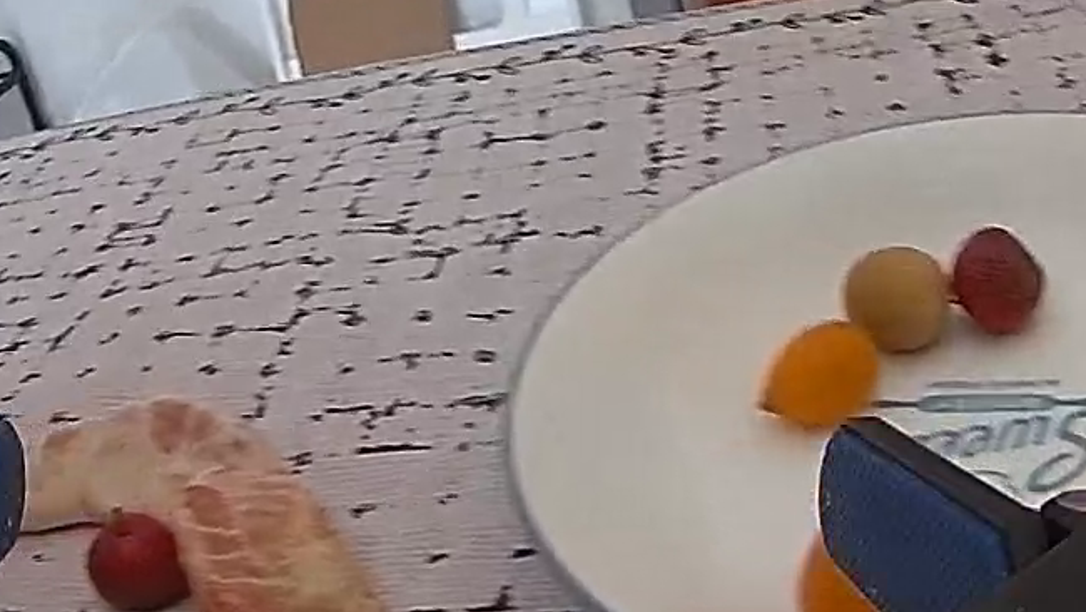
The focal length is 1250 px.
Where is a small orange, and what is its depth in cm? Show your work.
Pixel: (819, 382)
Edge pixels: (803, 427), (845, 321)
Size in the image = √((845 − 803)² + (427 − 321)²) = 114 px
Actual size ≈ 2.6 cm
Depth = focal length × actual size / size in the image = 1250 × 2.6 / 114 = 28.5 cm
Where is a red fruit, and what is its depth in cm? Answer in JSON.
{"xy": [996, 276], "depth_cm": 27.6}
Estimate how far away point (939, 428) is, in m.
0.260
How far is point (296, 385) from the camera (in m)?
0.360
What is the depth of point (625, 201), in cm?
40.8
